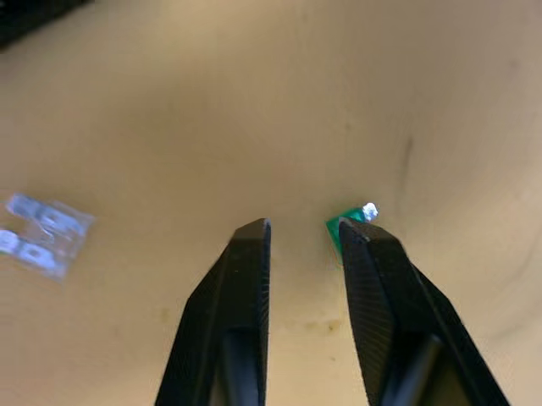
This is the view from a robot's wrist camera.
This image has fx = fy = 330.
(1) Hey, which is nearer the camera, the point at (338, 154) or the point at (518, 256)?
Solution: point at (338, 154)
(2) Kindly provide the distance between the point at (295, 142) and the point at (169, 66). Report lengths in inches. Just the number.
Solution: 1.7
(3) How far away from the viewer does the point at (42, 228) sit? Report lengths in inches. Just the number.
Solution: 3.5
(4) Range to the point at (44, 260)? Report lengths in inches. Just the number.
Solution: 3.6
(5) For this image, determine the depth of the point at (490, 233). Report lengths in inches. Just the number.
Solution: 5.2
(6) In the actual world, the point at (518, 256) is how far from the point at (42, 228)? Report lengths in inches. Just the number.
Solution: 6.8
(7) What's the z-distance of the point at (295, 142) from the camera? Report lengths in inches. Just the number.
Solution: 4.1
